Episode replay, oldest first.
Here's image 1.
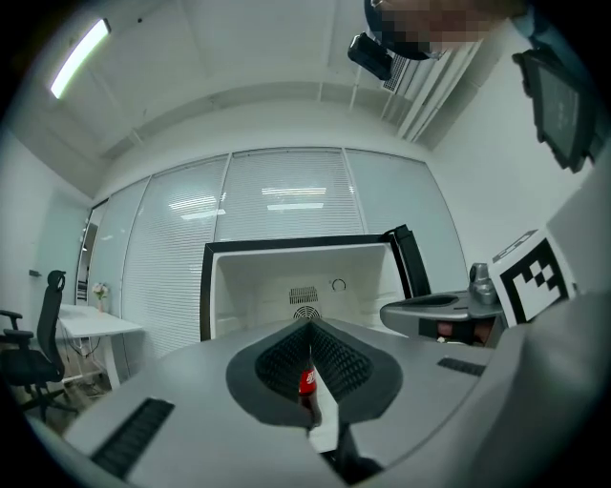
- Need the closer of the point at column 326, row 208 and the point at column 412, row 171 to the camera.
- The point at column 326, row 208
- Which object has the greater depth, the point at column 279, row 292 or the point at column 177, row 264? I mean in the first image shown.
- The point at column 177, row 264
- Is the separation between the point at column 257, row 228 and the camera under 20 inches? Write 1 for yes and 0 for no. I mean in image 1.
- 0
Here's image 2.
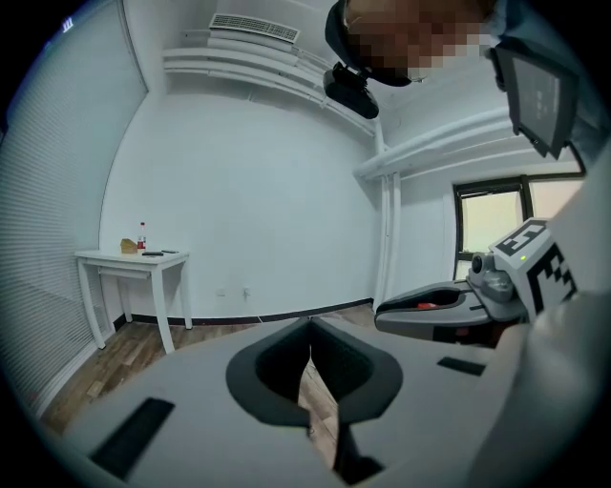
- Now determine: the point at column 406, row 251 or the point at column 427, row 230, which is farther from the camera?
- The point at column 406, row 251
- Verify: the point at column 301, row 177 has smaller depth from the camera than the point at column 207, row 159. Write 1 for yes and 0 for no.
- 0
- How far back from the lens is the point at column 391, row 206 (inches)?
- About 72.5 inches
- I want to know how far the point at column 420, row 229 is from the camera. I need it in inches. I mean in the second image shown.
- About 61.7 inches
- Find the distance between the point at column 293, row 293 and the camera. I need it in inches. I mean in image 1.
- About 17.5 inches
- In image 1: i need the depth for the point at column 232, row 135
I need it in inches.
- About 49.6 inches
